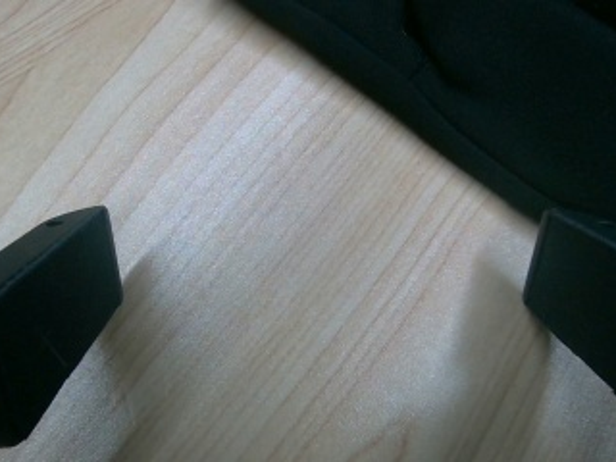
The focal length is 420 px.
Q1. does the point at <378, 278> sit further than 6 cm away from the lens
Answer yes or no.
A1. yes

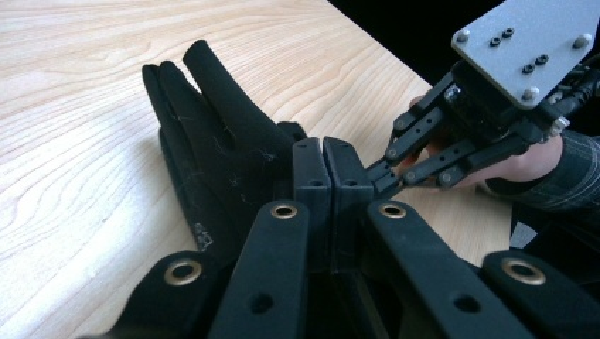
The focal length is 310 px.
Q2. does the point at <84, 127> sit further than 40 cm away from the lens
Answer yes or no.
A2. no

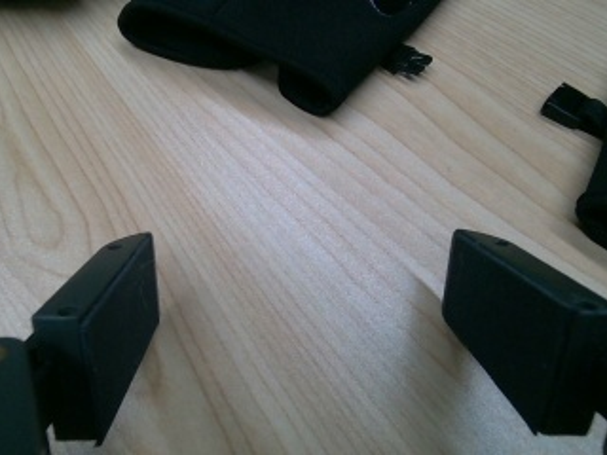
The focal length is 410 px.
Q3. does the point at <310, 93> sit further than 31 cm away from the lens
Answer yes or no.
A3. no

